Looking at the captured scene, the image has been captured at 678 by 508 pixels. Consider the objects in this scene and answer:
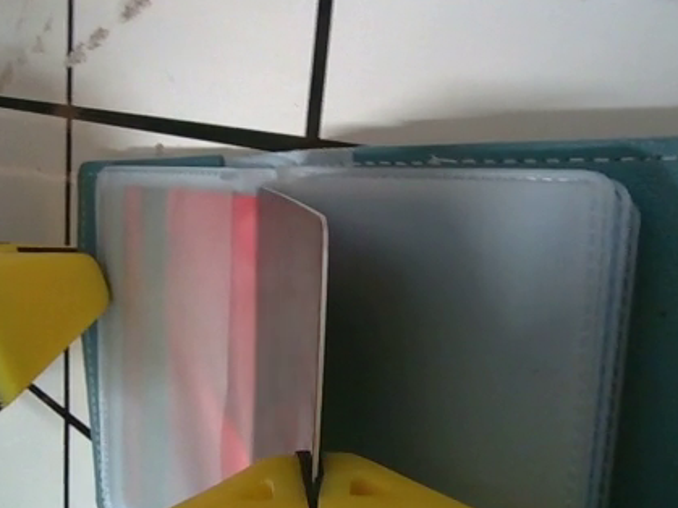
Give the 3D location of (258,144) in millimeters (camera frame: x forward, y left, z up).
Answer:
(135, 17, 23)

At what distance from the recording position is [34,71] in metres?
0.20

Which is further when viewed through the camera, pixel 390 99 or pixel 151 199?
pixel 151 199

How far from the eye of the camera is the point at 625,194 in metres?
0.08

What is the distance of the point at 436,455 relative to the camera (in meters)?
0.10

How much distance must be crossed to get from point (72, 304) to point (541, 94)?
11.8 centimetres

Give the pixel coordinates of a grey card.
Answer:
(295, 330)

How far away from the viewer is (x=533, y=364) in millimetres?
91

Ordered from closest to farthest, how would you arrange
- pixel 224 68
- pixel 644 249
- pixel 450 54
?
pixel 644 249
pixel 450 54
pixel 224 68

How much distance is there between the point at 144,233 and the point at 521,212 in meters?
0.09

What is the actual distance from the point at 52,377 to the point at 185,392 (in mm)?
93

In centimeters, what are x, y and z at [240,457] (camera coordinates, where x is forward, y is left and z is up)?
(13.4, 2.1, -4.3)

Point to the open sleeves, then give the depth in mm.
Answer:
[461,330], 98 mm

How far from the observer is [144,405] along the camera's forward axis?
0.16 meters

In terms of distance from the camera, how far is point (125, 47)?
6.45 inches

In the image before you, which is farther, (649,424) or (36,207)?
(36,207)

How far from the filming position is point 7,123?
216 millimetres

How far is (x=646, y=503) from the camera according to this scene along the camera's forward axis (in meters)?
0.09

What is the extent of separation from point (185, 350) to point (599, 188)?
9.7cm
